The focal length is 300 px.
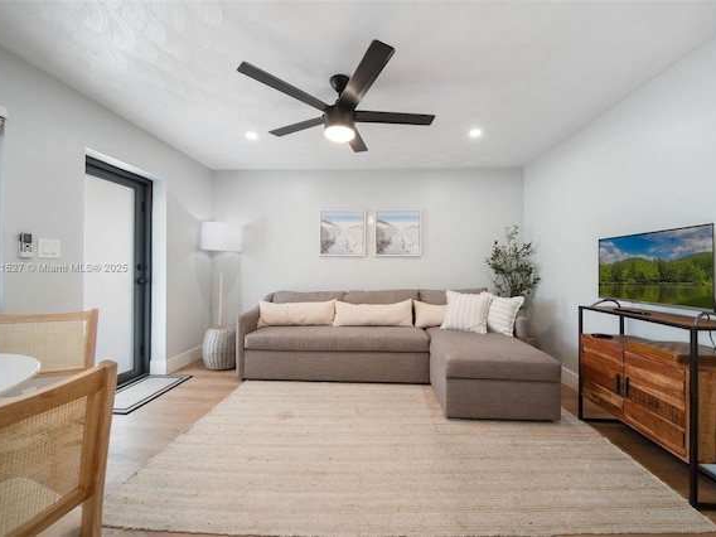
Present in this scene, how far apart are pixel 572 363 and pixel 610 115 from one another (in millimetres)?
2167

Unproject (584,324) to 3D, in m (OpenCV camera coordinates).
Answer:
(2.06, 0.51, 2.66)

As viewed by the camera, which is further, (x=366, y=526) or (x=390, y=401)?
(x=390, y=401)

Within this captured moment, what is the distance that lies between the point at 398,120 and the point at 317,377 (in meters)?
2.34

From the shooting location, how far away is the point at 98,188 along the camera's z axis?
9.15 feet

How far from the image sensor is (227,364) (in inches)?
131

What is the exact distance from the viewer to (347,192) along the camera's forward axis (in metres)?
3.94

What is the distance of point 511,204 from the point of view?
3.77m

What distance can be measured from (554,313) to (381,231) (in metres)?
2.16

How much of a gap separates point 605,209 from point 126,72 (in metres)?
3.68

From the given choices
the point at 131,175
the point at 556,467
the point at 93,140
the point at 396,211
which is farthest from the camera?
the point at 396,211

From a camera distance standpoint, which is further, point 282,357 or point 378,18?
point 282,357

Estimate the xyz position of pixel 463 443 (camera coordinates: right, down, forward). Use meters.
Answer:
(0.67, 1.11, 1.89)

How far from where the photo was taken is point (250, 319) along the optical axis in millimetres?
3155

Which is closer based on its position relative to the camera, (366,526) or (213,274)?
(366,526)

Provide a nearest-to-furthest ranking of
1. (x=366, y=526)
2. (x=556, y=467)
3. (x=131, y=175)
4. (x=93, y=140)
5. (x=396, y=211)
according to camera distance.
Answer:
1. (x=366, y=526)
2. (x=556, y=467)
3. (x=93, y=140)
4. (x=131, y=175)
5. (x=396, y=211)

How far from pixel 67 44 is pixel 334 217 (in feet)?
8.57

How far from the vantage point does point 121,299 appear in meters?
3.03

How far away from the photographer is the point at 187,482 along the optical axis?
1.61 m

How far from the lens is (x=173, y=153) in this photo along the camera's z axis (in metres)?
3.33

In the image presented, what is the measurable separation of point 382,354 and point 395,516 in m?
1.55

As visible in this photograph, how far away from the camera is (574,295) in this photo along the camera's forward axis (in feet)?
9.10

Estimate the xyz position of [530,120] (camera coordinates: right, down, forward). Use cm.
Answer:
(150, -128, 256)
